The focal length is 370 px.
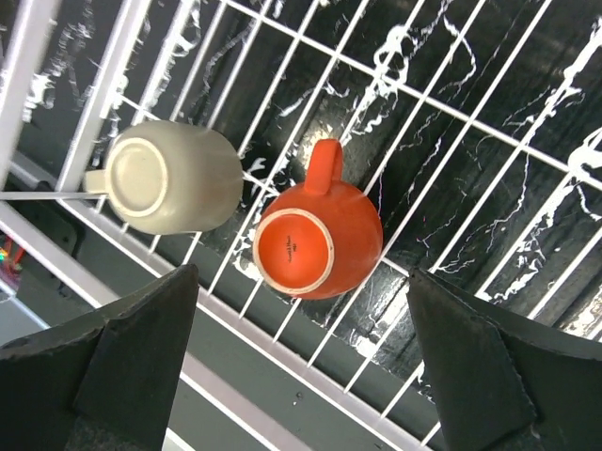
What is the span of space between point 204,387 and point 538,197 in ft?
0.70

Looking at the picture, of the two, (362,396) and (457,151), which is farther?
(362,396)

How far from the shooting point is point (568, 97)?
0.20m

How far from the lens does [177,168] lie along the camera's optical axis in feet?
0.59

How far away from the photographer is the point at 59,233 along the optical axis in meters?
0.34

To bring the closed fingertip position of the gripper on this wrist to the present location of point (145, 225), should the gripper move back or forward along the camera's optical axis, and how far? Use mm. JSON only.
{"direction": "forward", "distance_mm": 42}

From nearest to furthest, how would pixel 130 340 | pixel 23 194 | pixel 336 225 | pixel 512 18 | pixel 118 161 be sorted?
pixel 130 340 < pixel 336 225 < pixel 118 161 < pixel 512 18 < pixel 23 194

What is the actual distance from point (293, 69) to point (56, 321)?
32.2cm

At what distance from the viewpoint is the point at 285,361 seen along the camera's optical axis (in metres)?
0.22

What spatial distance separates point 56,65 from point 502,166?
0.37 m

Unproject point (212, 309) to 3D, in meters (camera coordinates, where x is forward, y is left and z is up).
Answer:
(0.234, 0.059, -0.051)

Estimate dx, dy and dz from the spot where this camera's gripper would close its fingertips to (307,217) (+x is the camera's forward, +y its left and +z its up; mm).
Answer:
(7, -3, 24)

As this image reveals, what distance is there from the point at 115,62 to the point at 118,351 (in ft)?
0.72

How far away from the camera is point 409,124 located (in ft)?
0.77

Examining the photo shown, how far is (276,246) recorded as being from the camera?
0.16m

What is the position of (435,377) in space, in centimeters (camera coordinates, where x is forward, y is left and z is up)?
(11.7, -4.2, -4.7)

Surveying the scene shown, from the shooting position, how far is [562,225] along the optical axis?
213mm

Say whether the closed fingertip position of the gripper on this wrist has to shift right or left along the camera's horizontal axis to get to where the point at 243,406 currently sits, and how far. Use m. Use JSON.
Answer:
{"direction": "left", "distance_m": 0.029}

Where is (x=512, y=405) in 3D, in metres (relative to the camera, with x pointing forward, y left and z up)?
(0.074, -0.042, -0.036)

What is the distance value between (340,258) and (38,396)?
0.377 ft

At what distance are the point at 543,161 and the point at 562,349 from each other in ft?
0.60

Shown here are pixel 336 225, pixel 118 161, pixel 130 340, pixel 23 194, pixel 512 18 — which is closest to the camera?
pixel 130 340

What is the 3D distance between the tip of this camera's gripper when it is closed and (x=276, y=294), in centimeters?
13.3

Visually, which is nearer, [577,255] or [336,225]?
[336,225]

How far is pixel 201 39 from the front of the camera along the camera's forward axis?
0.27 metres

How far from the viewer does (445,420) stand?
11.0 centimetres
